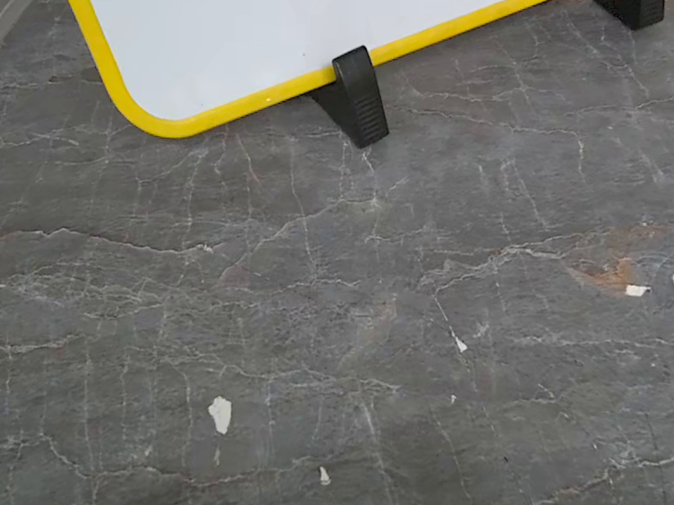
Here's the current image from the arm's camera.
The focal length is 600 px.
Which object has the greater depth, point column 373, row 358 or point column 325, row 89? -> Point column 325, row 89.
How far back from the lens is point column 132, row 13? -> 0.193 metres.
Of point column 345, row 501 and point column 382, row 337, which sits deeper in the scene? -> Point column 382, row 337.
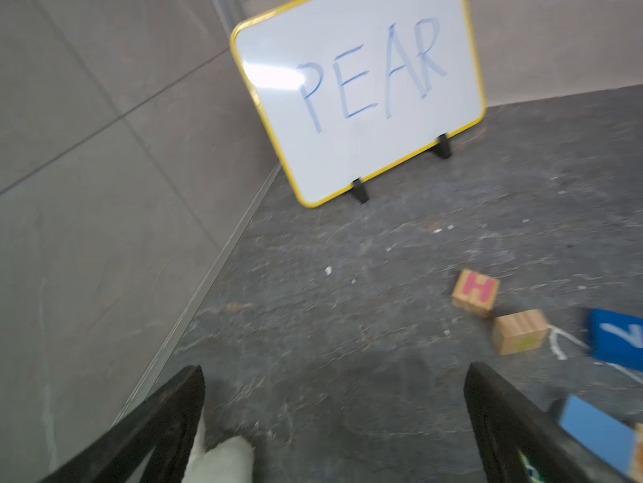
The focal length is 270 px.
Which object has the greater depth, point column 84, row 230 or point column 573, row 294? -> Point column 84, row 230.
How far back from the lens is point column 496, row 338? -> 0.202 metres.
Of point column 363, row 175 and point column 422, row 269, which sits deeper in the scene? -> Point column 363, row 175.
